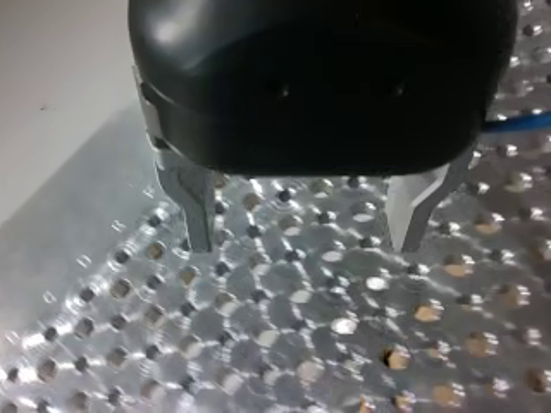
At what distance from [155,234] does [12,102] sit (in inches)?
4.91

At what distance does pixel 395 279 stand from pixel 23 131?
0.20 meters

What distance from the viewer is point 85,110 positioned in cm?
26.1

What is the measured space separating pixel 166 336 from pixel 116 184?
77 millimetres

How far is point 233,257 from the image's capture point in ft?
0.67

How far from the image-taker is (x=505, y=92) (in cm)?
21.7

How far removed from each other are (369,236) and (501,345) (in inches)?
2.27

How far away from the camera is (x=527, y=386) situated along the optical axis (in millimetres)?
164

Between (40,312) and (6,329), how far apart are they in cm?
1.5

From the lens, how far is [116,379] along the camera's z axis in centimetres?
19.0

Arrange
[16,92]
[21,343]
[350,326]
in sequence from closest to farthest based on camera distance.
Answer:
[350,326] → [21,343] → [16,92]

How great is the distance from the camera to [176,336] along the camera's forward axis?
19.4 cm

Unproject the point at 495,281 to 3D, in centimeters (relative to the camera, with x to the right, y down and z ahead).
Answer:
(7.5, 2.6, 18.1)

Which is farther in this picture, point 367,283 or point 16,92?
point 16,92

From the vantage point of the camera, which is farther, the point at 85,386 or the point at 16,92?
the point at 16,92

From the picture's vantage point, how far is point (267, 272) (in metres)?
0.20

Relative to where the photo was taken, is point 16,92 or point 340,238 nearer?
point 340,238

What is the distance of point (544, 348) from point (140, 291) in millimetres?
145

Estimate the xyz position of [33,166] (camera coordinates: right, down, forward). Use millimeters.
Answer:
(-116, -19, 250)

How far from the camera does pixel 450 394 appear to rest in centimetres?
16.7

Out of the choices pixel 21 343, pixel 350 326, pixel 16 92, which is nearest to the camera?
pixel 350 326

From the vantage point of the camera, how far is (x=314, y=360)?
180 millimetres

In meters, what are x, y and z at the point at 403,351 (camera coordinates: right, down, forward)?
(0.043, 0.049, 0.176)
